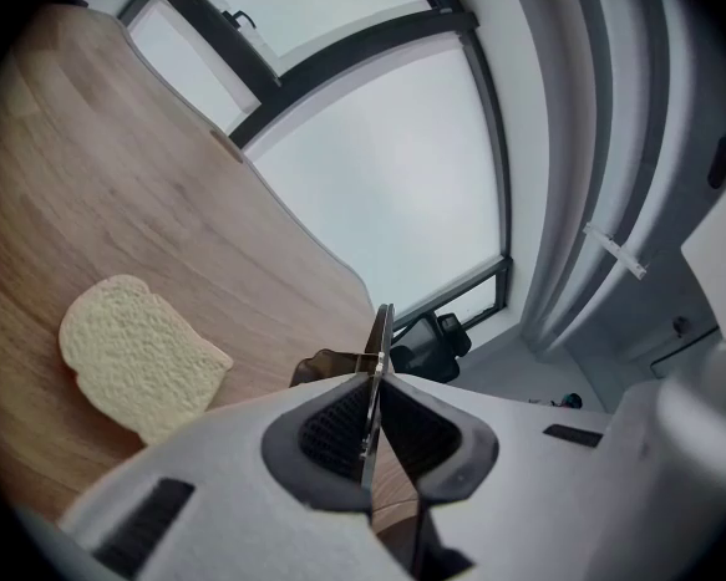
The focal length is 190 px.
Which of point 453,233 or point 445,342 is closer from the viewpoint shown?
point 453,233

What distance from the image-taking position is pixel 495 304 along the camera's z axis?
1.982 metres

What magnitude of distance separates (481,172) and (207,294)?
1.318 m

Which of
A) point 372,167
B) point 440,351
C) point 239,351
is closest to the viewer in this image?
point 239,351

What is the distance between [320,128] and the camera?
0.625m

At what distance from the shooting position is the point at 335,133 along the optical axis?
65.1cm

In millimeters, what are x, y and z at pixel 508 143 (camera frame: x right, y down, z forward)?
(778, -790, 678)

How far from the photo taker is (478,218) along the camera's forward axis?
1.115 m

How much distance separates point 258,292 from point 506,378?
3393mm

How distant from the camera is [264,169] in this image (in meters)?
0.695

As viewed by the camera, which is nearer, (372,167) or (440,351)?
(372,167)

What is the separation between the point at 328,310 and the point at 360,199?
0.704 meters

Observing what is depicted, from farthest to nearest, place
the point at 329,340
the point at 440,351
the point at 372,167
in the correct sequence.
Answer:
the point at 440,351 → the point at 372,167 → the point at 329,340

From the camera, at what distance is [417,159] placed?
79.2 cm

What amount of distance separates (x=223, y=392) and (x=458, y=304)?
198.3 cm

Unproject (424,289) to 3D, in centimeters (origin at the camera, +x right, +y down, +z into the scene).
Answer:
(51.5, -0.9, 153.6)

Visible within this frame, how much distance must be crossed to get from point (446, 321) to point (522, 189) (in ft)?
3.420

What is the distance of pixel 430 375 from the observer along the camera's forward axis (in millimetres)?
1239

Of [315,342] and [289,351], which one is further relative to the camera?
[315,342]

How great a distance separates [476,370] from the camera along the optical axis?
2.588m

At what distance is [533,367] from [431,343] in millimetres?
2341

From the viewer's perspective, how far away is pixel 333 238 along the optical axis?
1031 millimetres

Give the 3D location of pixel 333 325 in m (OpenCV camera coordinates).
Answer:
(-0.065, 0.076, 0.404)
